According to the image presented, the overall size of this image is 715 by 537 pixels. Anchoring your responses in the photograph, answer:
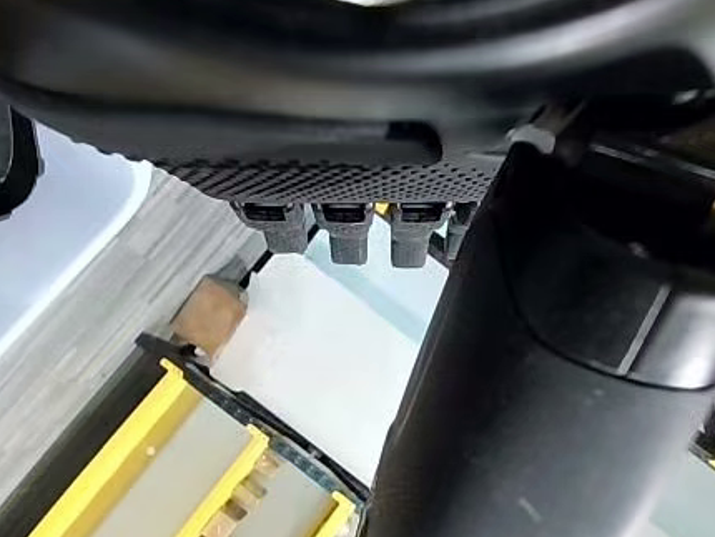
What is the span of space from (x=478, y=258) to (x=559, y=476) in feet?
0.101

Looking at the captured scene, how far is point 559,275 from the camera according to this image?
0.183 feet

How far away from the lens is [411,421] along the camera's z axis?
0.075 m

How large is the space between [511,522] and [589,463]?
0.050ft

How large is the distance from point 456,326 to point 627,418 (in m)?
0.024

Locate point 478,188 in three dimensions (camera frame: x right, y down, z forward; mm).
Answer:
(26, -17, 107)

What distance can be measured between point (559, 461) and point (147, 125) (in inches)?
2.64

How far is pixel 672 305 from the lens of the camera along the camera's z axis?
5.2cm

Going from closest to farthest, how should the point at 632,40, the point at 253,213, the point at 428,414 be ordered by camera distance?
the point at 632,40
the point at 428,414
the point at 253,213

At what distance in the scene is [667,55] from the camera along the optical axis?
1.89 inches

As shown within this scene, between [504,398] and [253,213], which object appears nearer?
[504,398]

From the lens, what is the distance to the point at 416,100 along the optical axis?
57mm

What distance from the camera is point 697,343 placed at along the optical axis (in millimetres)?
53

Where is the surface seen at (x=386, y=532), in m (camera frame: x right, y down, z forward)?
(0.005, 0.044, 0.080)

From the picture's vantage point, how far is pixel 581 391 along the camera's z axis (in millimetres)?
58

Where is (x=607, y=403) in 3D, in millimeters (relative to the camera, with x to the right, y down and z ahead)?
(31, 17, 58)

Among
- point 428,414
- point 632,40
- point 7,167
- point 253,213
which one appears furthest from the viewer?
point 7,167

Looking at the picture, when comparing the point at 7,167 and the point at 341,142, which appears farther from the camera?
the point at 7,167

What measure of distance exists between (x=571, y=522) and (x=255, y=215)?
110 mm

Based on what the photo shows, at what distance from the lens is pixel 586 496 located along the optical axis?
6.3 cm

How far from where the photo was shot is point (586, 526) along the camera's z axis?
65 millimetres

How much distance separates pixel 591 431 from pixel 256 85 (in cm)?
5.7
